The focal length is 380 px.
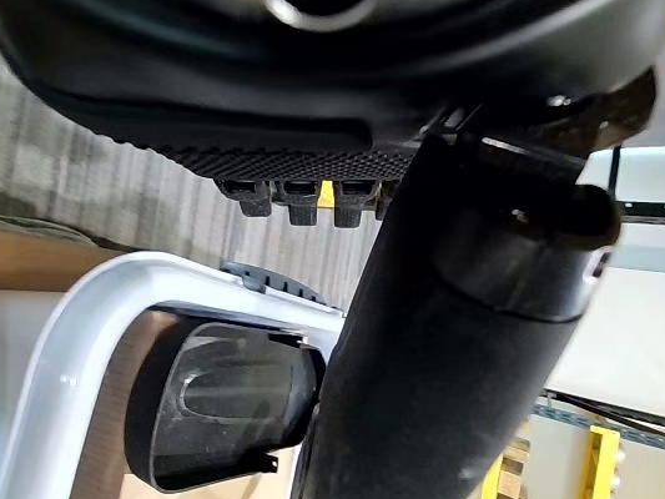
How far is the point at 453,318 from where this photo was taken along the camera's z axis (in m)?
0.06

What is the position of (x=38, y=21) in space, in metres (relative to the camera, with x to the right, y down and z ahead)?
(-0.035, -0.027, 0.045)

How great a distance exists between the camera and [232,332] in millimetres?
321

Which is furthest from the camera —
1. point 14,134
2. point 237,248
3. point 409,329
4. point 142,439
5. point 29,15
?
point 237,248

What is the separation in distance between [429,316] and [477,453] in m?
0.03

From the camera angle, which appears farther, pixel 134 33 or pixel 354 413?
pixel 354 413

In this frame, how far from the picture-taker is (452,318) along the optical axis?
61mm

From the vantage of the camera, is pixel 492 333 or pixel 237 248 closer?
pixel 492 333

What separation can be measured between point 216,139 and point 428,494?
0.261 feet

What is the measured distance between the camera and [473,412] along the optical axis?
67 millimetres

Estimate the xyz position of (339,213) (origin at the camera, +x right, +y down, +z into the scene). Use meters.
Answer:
(0.003, -0.015, 0.162)

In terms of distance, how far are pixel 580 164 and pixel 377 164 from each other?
0.04 m

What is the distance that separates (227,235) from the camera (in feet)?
2.78

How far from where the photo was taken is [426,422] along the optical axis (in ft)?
0.23

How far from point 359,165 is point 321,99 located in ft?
0.10

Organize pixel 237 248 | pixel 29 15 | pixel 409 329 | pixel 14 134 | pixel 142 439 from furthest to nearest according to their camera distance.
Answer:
1. pixel 237 248
2. pixel 14 134
3. pixel 142 439
4. pixel 409 329
5. pixel 29 15

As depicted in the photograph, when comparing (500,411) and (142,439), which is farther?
(142,439)

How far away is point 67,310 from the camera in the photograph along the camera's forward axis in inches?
7.26

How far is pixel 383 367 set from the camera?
6.9 centimetres

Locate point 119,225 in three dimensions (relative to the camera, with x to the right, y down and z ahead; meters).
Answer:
(-0.363, -0.041, 0.649)

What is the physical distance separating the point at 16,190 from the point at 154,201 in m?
0.20

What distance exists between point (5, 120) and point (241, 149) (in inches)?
24.20

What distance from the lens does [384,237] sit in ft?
0.23
